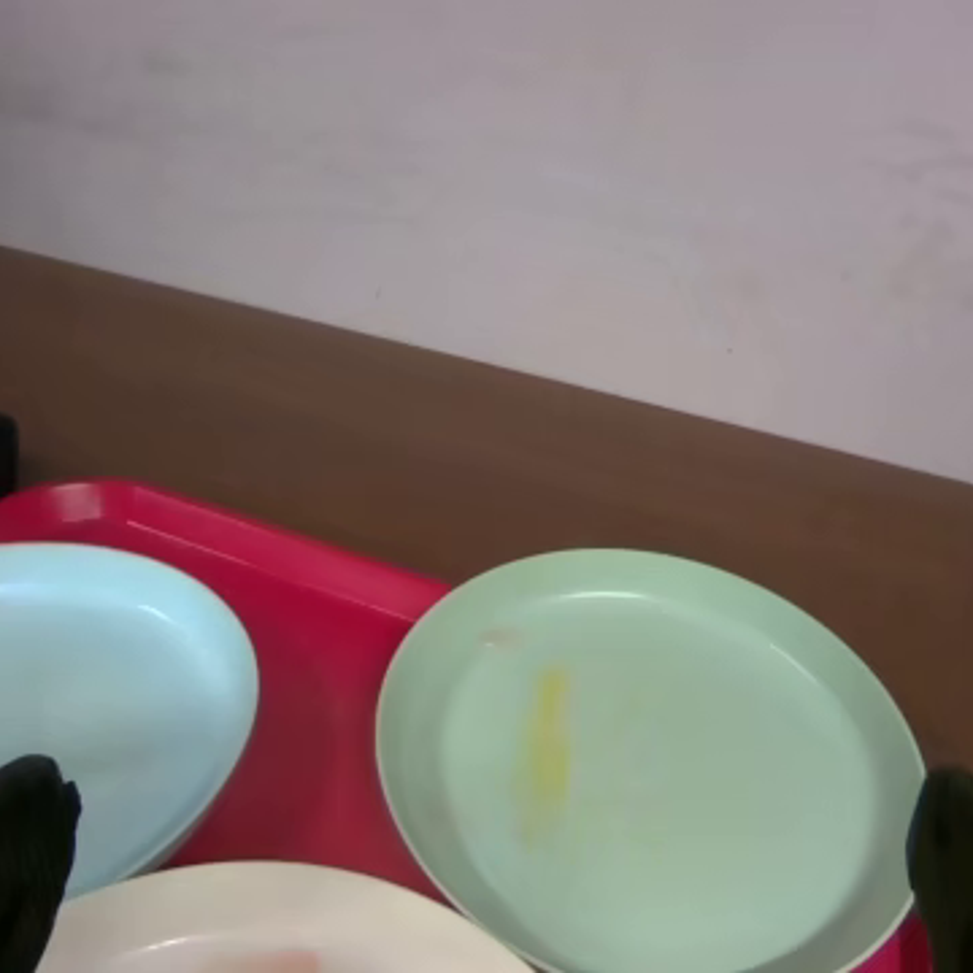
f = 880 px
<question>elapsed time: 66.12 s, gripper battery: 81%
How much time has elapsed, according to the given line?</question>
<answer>66.12 s</answer>
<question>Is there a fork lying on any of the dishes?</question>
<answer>No, none is visible.</answer>
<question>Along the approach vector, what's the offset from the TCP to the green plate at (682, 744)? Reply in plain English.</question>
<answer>About 17.7 cm.</answer>
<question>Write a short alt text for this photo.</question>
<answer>Three pastel dishes on a tray</answer>
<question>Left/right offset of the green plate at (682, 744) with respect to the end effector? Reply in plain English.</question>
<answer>Maybe 6.9 cm right.</answer>
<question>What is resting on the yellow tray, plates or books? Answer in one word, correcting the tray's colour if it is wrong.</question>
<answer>Red</answer>
